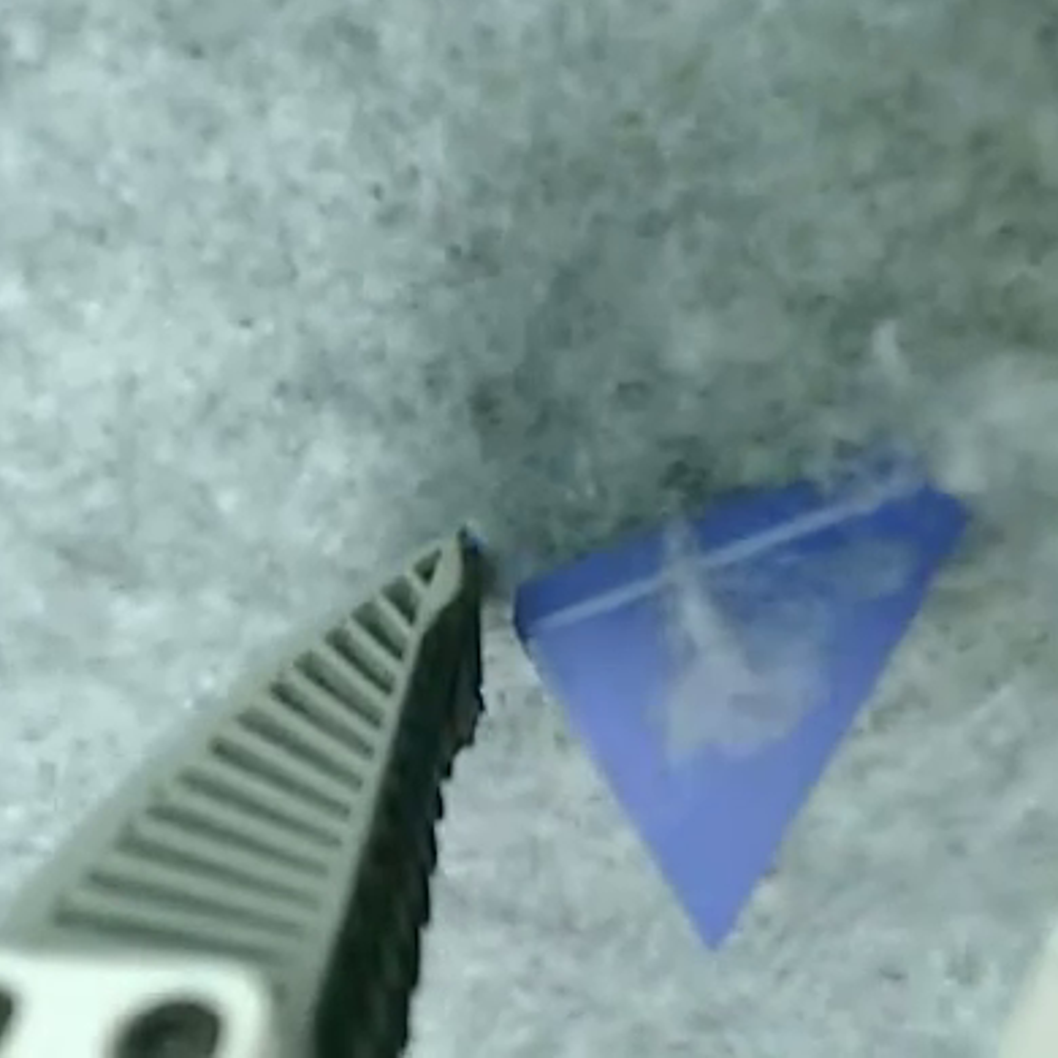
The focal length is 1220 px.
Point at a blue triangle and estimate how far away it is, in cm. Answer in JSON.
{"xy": [712, 652], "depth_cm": 12.4}
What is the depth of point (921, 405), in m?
0.115
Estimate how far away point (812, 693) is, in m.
0.125
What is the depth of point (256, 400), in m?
0.117
